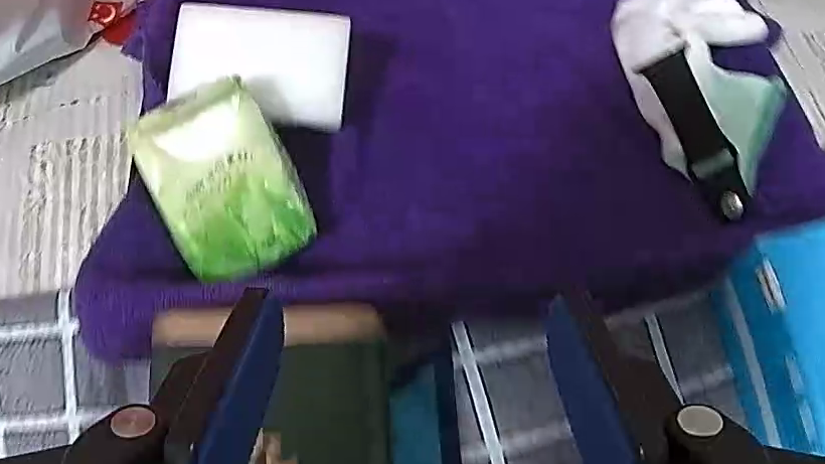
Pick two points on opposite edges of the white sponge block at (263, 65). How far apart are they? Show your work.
Real size: about 8.0 cm
Edges: (172, 55), (346, 75)
Size in the image = sqrt((346 - 172)^2 + (75 - 55)^2) = 175 px
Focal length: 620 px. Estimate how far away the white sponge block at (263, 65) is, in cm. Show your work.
Depth = focal length * real size / size in the image = 620 * 8.0 / 175 = 28.3 cm
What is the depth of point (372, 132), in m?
0.299
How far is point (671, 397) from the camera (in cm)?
8.2
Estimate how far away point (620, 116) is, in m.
0.313
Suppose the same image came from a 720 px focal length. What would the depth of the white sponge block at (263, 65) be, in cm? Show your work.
Depth = focal length * real size / size in the image = 720 * 8.0 / 175 = 32.9 cm
